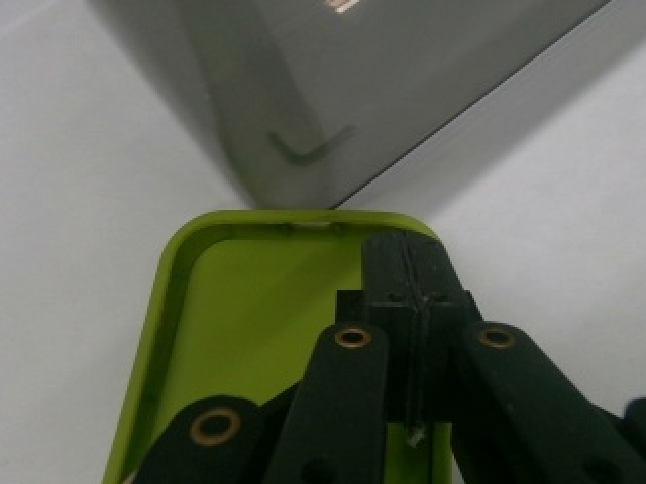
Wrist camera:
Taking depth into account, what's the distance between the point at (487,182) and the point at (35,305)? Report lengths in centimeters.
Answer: Between the point at (487,182) and the point at (35,305), the distance is 14.0 cm.
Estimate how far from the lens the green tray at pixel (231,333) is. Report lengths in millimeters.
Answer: The green tray at pixel (231,333) appears at a camera distance of 108 mm.
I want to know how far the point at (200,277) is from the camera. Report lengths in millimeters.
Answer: In this image, the depth of the point at (200,277) is roughly 128 mm.
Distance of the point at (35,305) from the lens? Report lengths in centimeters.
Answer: The distance from the camera to the point at (35,305) is 13.7 cm.
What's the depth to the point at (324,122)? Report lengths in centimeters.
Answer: Along the camera's viewing axis, the point at (324,122) is 14.3 cm out.
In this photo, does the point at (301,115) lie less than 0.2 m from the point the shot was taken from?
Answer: yes
